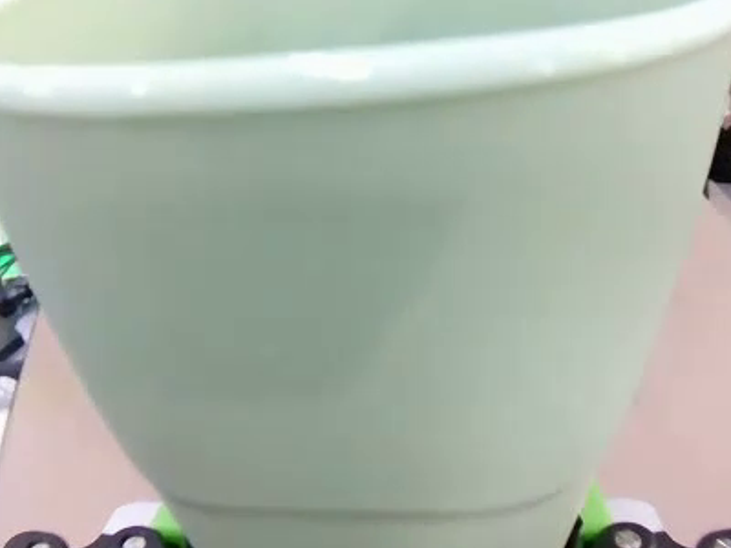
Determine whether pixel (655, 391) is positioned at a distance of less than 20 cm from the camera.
no
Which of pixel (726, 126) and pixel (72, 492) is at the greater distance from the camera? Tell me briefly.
I'd go with pixel (726, 126).
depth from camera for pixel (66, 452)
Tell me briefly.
Close to 38.9 cm.
